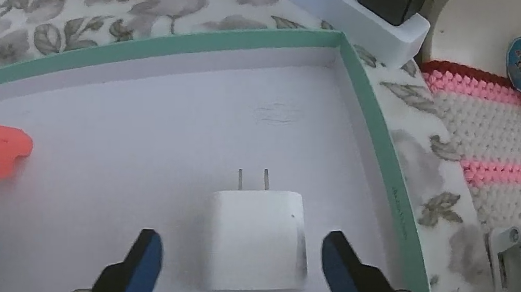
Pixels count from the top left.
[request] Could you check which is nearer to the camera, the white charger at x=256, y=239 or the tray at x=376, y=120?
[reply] The white charger.
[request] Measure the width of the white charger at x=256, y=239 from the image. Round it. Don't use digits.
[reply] Four centimetres.
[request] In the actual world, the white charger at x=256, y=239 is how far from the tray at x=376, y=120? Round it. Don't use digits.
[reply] Nine centimetres.
